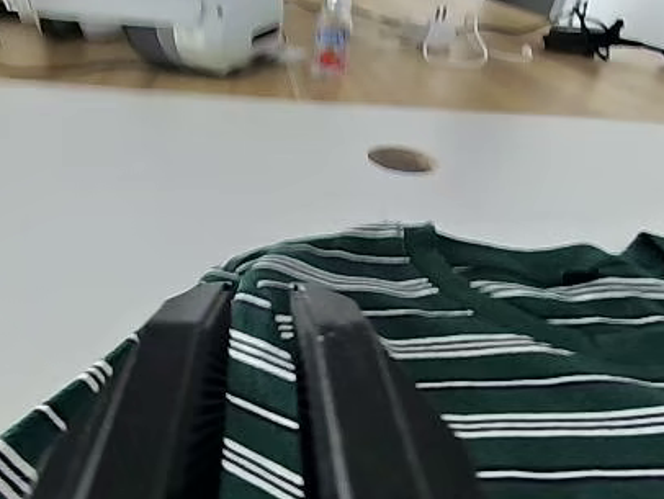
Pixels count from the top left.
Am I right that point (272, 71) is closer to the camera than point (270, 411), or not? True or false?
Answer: False.
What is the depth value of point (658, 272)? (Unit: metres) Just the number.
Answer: 0.274
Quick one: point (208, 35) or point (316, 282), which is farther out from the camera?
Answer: point (208, 35)
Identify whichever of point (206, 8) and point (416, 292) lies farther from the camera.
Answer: point (206, 8)
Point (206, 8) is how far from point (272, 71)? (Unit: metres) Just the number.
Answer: 0.088
